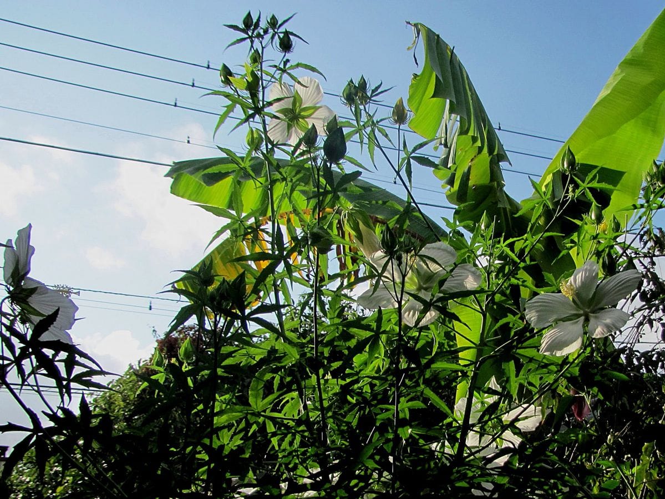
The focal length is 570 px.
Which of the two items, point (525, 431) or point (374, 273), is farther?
point (525, 431)

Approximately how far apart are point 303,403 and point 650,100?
178 cm

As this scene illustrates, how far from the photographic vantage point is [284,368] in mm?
796

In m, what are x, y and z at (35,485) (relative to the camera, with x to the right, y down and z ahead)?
(-1.23, 0.98, 2.37)

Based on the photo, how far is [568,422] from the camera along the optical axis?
1662 millimetres

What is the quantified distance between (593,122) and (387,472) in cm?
176

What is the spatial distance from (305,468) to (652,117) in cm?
193

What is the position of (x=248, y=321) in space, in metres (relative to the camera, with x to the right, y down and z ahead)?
(-0.10, 0.09, 0.68)

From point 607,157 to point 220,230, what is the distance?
1.66 meters

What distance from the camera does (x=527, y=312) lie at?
26.3 inches

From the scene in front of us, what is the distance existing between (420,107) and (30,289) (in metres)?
2.05

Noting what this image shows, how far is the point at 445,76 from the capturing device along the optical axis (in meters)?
2.09

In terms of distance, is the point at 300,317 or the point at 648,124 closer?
the point at 300,317

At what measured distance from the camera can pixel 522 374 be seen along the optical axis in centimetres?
81

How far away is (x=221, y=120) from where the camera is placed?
0.91m

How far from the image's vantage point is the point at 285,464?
736 mm

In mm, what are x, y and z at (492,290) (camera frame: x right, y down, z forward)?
(215, 55, 769)

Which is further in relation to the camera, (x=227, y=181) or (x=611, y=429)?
(x=227, y=181)

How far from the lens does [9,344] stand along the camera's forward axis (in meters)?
0.50

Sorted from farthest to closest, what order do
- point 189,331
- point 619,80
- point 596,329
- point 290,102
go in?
1. point 189,331
2. point 619,80
3. point 290,102
4. point 596,329

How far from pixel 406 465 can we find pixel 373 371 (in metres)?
0.18

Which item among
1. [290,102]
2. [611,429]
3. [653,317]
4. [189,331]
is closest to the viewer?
[290,102]

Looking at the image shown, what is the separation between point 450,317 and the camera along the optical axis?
0.62 metres
